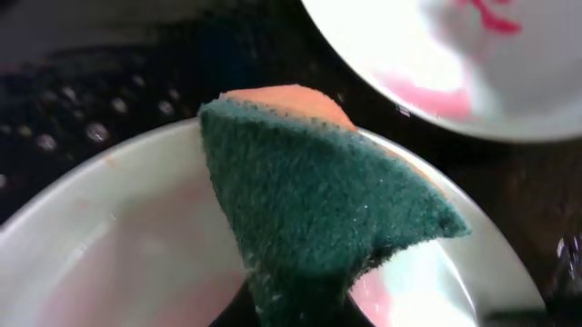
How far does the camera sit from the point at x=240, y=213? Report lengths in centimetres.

7.3

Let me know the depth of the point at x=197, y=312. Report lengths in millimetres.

98

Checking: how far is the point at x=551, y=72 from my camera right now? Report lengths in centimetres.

13.3

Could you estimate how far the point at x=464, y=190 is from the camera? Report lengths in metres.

0.119

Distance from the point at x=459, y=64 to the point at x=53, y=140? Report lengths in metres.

0.168

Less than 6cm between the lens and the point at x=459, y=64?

no

